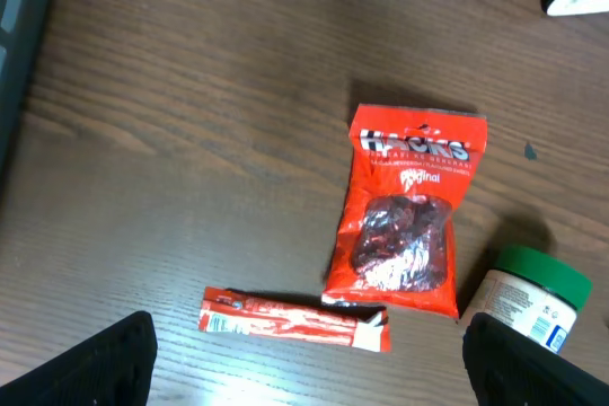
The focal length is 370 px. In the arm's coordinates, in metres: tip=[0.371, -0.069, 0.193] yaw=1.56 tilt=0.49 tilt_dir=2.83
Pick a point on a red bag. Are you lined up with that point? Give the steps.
Red bag: pixel (418, 146)
Going straight down, the gripper lands at: (266, 247)
Gap right in the picture ~ 0.112 m
Gap up in the picture ~ 0.080 m
Picture right, in the arm's axes = (cos(yaw), sin(yaw)) = (cos(1.56), sin(1.56)) = (0.011, 1.000)
Picture up, in the arm's axes = (-sin(yaw), cos(yaw)) = (-1.000, 0.011)
Move = gap right * picture right + gap up * picture up = 0.112 * (0.011, 1.000) + 0.080 * (-1.000, 0.011) = (-0.079, 0.113) m
New position = tip + move = (0.371, -0.069) + (-0.079, 0.113) = (0.292, 0.044) m
Distance to move = sqrt((-0.079)**2 + 0.113**2) = 0.138 m
Lined up (within 0.02 m)? 0.138 >= 0.02, so no
